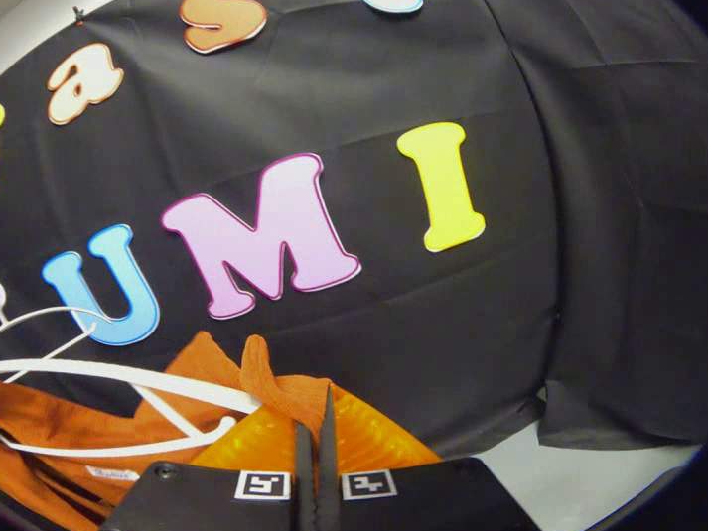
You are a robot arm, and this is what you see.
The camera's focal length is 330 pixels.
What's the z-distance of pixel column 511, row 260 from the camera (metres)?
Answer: Roughly 0.743 metres from the viewpoint.
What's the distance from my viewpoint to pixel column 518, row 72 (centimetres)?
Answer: It's about 60.7 centimetres away.
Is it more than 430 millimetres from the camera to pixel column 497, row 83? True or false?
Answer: True
